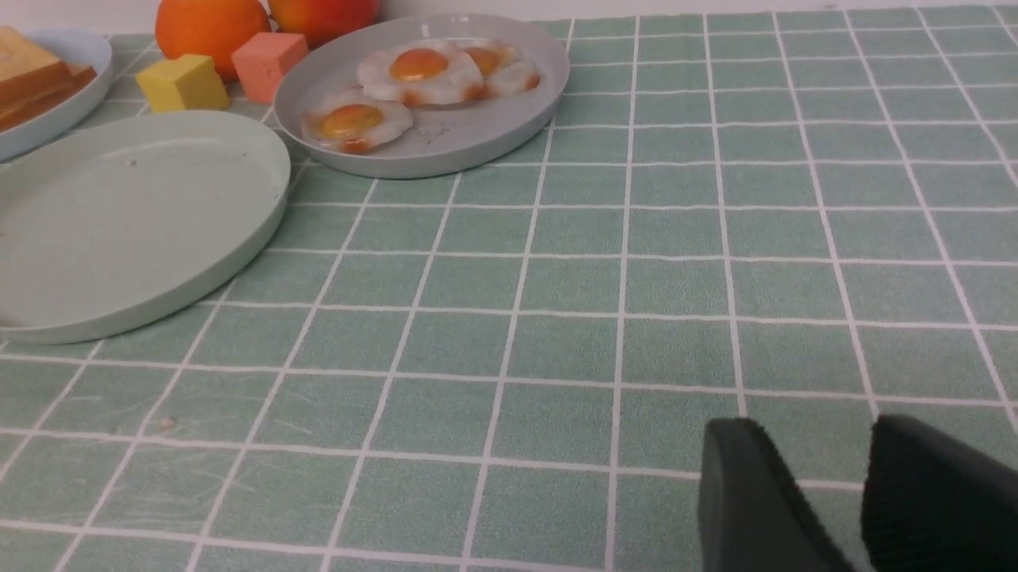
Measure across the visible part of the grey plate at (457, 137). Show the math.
Real span ~ 18.3 cm
Edge pixels: (276, 113), (568, 79)
Span in pixels = sqrt((568 - 276)**2 + (113 - 79)**2) = 294 px
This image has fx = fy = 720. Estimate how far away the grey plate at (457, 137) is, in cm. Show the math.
Depth = focal length * real span / span in pixels = 720 * 18.3 / 294 = 44.8 cm
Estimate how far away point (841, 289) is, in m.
0.318
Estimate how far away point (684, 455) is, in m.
0.266
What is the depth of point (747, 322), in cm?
30.9
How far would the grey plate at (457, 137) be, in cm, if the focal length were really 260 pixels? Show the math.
Depth = focal length * real span / span in pixels = 260 * 18.3 / 294 = 16.2 cm
